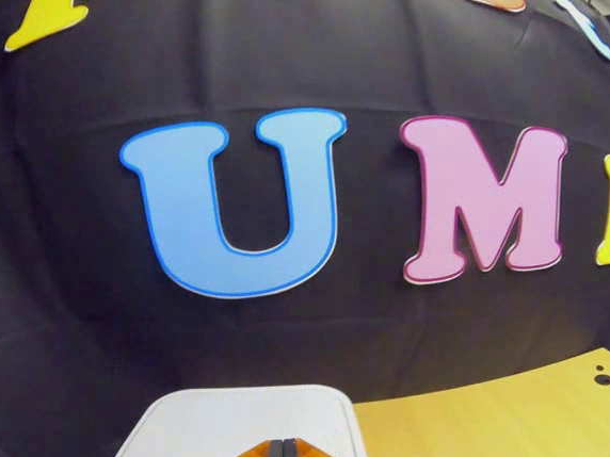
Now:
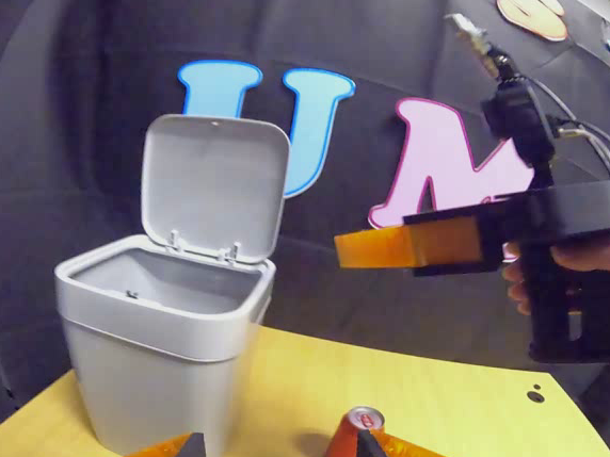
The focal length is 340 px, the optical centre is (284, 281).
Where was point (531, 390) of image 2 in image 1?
[596, 373]
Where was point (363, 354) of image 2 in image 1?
[433, 405]
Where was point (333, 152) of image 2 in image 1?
[343, 210]
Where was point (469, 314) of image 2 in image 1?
[525, 332]
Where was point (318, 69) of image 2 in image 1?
[294, 109]
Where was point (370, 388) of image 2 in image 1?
[458, 442]
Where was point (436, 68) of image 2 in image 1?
[426, 74]
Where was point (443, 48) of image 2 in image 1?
[424, 47]
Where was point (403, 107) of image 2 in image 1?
[408, 131]
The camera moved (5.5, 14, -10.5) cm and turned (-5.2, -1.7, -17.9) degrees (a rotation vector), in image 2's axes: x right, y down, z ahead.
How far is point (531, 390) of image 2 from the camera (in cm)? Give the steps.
Same point in image 1: (596, 373)
Lens distortion: too large to triangulate
Estimated depth ≈ 66.1 cm
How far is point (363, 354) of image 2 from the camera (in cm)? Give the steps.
Same point in image 1: (433, 405)
Lens distortion: too large to triangulate
Estimated depth ≈ 76.6 cm
